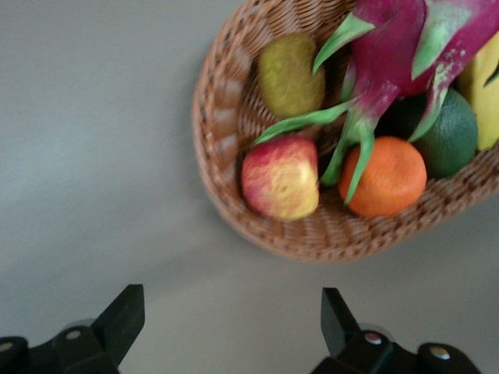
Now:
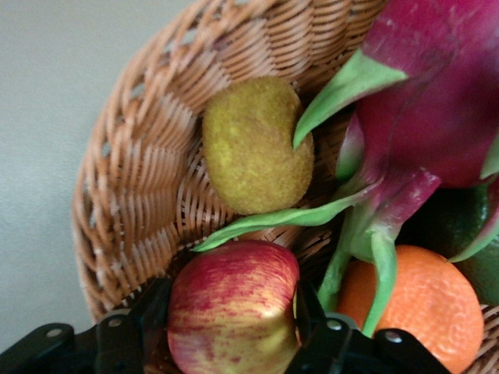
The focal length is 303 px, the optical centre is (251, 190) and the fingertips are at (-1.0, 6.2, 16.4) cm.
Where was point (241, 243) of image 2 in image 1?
[284, 135]
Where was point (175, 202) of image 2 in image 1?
[238, 119]
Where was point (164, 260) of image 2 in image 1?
[234, 153]
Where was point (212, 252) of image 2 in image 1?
[266, 141]
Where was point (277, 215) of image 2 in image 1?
[304, 114]
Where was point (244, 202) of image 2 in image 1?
[285, 108]
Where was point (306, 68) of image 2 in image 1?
[319, 26]
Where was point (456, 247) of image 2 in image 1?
[411, 132]
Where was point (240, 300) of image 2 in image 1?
[286, 157]
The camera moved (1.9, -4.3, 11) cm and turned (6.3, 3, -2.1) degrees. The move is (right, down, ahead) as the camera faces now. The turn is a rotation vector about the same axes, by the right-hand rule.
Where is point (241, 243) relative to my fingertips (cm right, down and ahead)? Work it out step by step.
Same point in image 1: (284, 135)
Lens distortion: small
Without the rotation = (284, 135) rotated by (-6.3, -3, 2.1) degrees = (269, 170)
Parallax in y = 170 - 243 = -73 px
Pixels from centre = 170 - 190 = -20 px
Depth = (focal length * move down - pixels from centre * move ahead) / parallax = (303 * (-4.3) - (-20) * 11) / (-73) = (-1302.9 - (-220)) / (-73) = -1082.9 / (-73) = 14.8 cm
Right of the camera = (x - centre x) * depth / focal length = (241 - 251) * 14.8 / 303 = -0.5 cm
Down from the camera = (y - centre y) * depth / focal length = (243 - 190) * 14.8 / 303 = 2.6 cm
From the fingertips = (right, down, depth) - fingertips = (-0.5, 2.6, 14.8) - (-1.0, 6.2, 16.4) = (0.5, -3.6, -1.6) cm
Between the fingers? no
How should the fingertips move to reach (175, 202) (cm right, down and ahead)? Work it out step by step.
Same point in image 1: (238, 119)
Lens distortion: small
Without the rotation = (238, 119) rotated by (-6.3, -3, 2.1) degrees = (224, 153)
Parallax in x = 224 - 175 = 49 px
Pixels from centre = 224 - 251 = -27 px
Depth = (focal length * move right - pixels from centre * move ahead) / parallax = (303 * 1.9 - (-27) * 11) / 49 = (575.7 - (-297)) / 49 = 872.7 / 49 = 17.8 cm
Right of the camera = (x - centre x) * depth / focal length = (175 - 251) * 17.8 / 303 = -4.5 cm
Down from the camera = (y - centre y) * depth / focal length = (202 - 190) * 17.8 / 303 = 0.7 cm
From the fingertips = (right, down, depth) - fingertips = (-4.5, 0.7, 17.8) - (-1.0, 6.2, 16.4) = (-3.5, -5.5, 1.4) cm
Between the fingers? no
